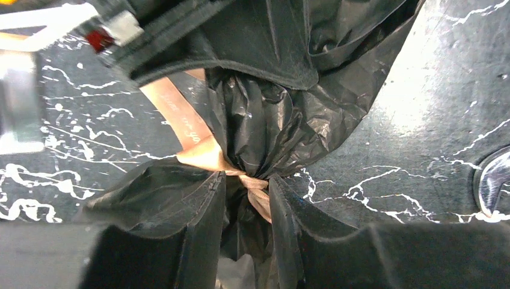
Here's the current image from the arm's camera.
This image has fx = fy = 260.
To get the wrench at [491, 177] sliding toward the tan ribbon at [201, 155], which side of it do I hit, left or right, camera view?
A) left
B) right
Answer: B) right
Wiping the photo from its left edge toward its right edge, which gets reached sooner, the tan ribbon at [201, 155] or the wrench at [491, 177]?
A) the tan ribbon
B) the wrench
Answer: A) the tan ribbon
